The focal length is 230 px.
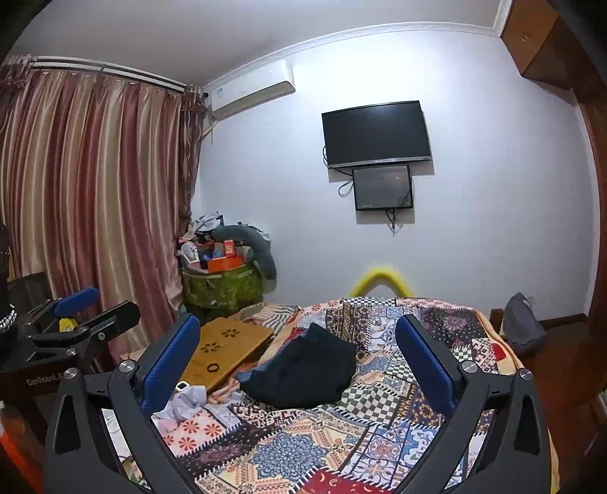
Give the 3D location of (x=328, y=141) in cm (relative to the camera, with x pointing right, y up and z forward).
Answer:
(23.0, 79.7, 155.2)

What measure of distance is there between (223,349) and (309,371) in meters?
0.395

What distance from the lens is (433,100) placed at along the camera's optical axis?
3.948 feet

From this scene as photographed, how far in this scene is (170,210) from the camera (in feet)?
6.150

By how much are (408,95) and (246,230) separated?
5.366 feet

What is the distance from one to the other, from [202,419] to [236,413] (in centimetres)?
9.1

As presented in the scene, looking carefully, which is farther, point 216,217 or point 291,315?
point 216,217

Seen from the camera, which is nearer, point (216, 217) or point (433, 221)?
point (433, 221)

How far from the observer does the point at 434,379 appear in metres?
0.075

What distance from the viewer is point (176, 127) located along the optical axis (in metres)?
1.852

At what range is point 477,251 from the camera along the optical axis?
1.288 metres

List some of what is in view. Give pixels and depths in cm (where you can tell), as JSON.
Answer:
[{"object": "grey bag", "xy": [523, 329]}, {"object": "wooden lap tray", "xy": [227, 345], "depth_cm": 86.6}]

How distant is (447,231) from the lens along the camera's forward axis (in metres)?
1.369

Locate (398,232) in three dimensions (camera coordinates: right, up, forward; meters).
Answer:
(0.707, 0.138, 1.526)

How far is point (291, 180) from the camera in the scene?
180.0 centimetres

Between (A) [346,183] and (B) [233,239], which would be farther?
(B) [233,239]

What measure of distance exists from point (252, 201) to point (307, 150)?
0.647m

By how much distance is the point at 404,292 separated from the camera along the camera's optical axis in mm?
1546
